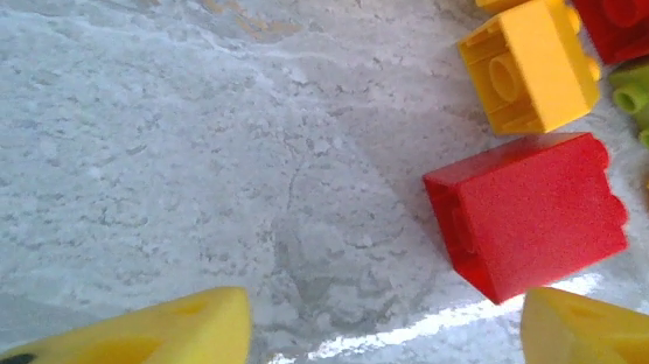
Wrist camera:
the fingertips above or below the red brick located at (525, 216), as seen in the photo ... below
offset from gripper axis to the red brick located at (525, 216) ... right: 1.3 inches / up: 0.3 inches
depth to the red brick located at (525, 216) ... 4.3 inches
